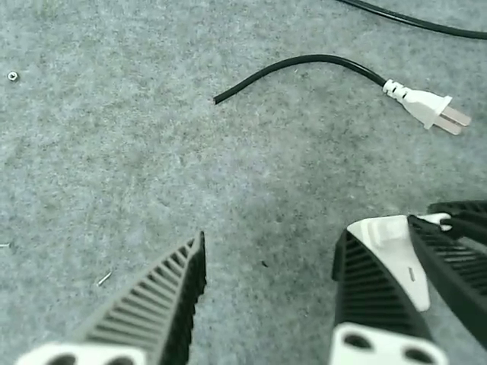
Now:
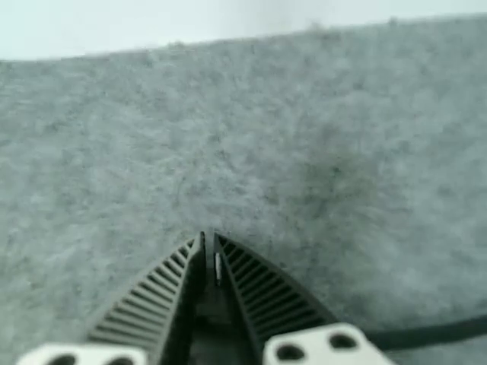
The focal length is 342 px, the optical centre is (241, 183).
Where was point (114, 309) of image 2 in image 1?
on the gripper
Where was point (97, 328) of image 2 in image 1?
on the gripper
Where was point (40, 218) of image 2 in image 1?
out of view
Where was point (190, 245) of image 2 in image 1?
on the gripper
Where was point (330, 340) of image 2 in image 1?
on the gripper
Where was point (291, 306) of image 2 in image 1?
on the gripper
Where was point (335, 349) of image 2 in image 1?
on the gripper
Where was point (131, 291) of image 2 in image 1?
on the gripper
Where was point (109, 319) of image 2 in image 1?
on the gripper
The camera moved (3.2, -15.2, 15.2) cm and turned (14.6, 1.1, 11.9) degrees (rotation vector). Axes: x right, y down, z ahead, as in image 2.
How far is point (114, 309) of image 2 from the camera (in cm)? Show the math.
Same point in image 1: it moves with the camera, so can't triangulate
Depth by eye: about 8.9 cm
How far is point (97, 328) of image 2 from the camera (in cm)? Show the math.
Same point in image 1: it moves with the camera, so can't triangulate
Depth by eye: about 8.4 cm
